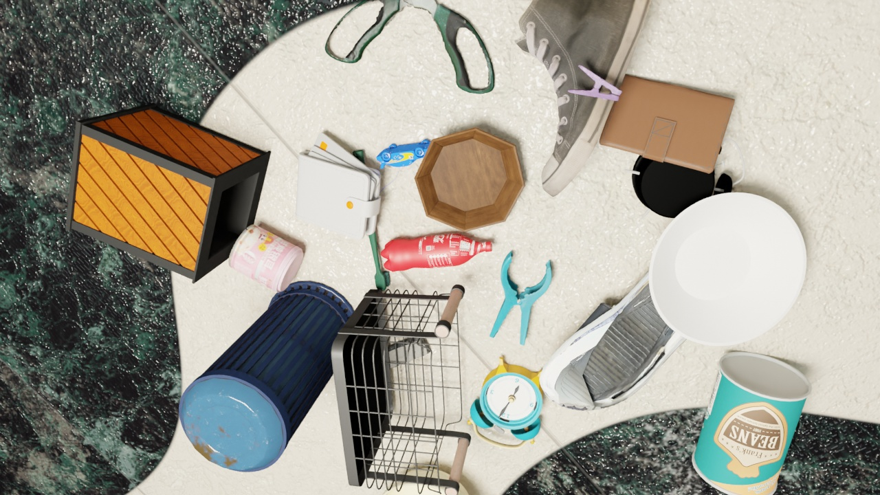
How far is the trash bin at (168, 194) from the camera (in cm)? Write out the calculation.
Edge pixels: (74, 148), (253, 222)
Physical size ≈ 24.3 cm
Apparent size = √((253 - 74)² + (222 - 148)²) = 194 px
Focal length ≈ 630 px
Depth = focal length · physical size / apparent size = 630 · 24.3 / 194 = 78.9 cm
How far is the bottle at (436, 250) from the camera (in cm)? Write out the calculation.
Edge pixels: (381, 256), (492, 245)
Physical size ≈ 14.2 cm
Apparent size = √((492 - 381)² + (256 - 245)²) = 112 px
Depth = focal length · physical size / apparent size = 630 · 14.2 / 112 = 79.9 cm
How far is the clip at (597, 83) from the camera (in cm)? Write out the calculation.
Edge pixels: (568, 90), (621, 91)
Physical size ≈ 5.3 cm
Apparent size = √((621 - 568)² + (91 - 90)²) = 53 px
Depth = focal length · physical size / apparent size = 630 · 5.3 / 53 = 63.0 cm
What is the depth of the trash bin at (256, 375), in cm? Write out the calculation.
Edge pixels: (347, 300), (200, 453)
Physical size ≈ 26.6 cm
Apparent size = √((347 - 200)² + (453 - 300)²) = 212 px
Depth = focal length · physical size / apparent size = 630 · 26.6 / 212 = 79.0 cm
